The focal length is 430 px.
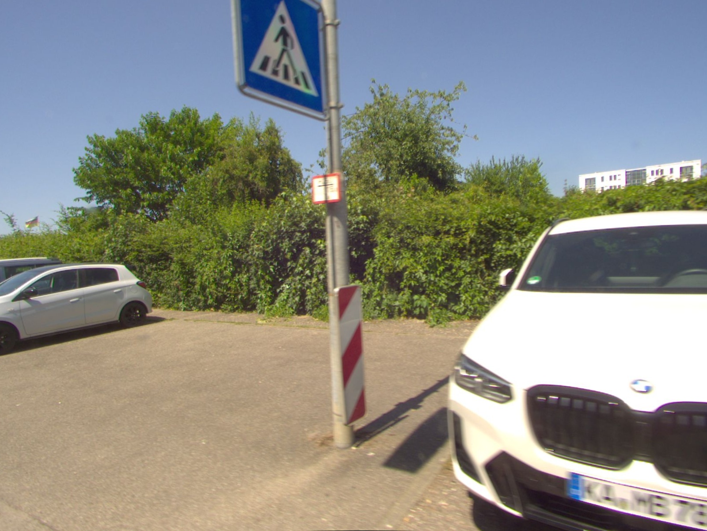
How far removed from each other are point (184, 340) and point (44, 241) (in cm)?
1335

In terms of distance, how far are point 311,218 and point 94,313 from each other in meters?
4.91

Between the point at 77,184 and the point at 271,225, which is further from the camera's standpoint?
the point at 77,184

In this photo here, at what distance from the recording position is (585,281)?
4.03 meters

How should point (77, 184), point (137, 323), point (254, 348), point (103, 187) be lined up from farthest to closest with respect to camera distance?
point (77, 184) → point (103, 187) → point (137, 323) → point (254, 348)

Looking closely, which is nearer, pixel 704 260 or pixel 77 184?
pixel 704 260

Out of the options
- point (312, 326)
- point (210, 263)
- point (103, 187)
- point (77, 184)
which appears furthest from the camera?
point (77, 184)

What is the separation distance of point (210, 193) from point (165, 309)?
6847 mm

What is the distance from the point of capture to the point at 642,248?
3.13 m

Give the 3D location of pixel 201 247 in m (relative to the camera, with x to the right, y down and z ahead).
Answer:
(-4.00, -0.45, 11.46)

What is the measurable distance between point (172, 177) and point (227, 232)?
13.1 meters

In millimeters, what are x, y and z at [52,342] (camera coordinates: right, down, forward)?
(-5923, 1453, 8607)

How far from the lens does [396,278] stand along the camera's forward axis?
8.93 metres

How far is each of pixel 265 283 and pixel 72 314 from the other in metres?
3.93

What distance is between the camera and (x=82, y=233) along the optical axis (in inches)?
630

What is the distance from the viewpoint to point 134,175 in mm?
23342

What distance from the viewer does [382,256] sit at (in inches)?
346

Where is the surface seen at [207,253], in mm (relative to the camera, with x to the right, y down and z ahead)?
(-3822, -301, 11394)

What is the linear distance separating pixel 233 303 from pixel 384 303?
4.35 meters

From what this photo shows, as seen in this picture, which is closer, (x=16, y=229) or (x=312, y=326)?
(x=312, y=326)

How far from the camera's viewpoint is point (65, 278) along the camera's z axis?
964 centimetres

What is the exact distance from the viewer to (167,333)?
8.54m

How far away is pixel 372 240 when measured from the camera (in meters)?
9.06
